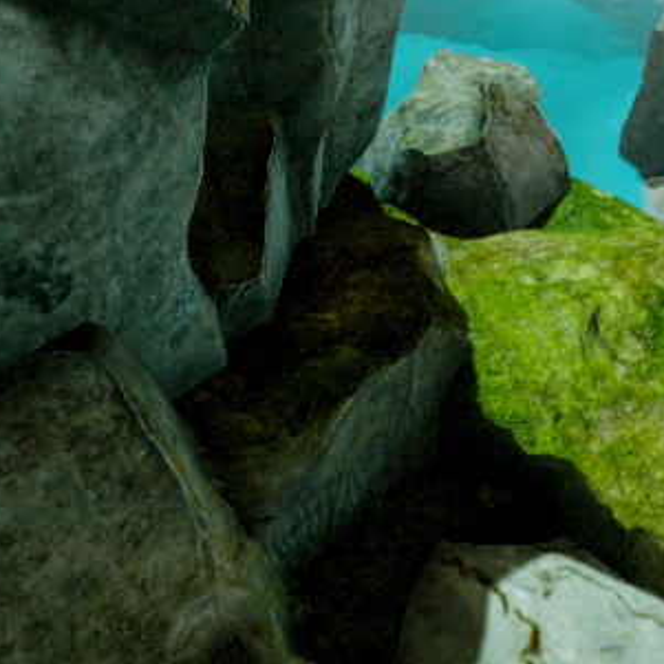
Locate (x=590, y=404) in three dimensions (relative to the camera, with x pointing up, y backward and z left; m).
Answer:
(-0.47, -4.61, -1.75)

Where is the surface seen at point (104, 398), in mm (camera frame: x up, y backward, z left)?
(-208, -2583, 756)

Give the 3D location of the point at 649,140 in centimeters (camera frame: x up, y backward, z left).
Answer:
(435, -1478, -720)

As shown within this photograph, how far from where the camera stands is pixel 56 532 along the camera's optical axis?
2587 millimetres

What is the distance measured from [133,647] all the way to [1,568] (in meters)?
0.63

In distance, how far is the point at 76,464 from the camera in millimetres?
2565

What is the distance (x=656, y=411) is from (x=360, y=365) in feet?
7.22

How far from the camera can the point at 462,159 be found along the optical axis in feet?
20.5

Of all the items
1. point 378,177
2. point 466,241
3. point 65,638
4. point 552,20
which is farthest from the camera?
point 552,20

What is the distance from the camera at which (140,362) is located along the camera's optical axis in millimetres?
2958

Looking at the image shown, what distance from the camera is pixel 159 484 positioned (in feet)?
9.18

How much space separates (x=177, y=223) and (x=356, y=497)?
2.17 m

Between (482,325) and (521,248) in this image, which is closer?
(482,325)

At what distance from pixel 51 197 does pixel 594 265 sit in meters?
4.32

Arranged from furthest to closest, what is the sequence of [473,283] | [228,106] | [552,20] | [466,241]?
[552,20], [466,241], [473,283], [228,106]

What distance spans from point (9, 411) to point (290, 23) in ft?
7.64

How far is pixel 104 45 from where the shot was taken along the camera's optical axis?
1871mm

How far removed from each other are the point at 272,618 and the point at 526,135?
16.7 feet

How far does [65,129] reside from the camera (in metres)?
1.92

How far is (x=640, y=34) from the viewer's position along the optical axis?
3411 cm

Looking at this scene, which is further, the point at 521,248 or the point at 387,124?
the point at 387,124

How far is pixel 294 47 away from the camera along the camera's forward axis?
370cm

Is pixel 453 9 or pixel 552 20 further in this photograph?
pixel 453 9
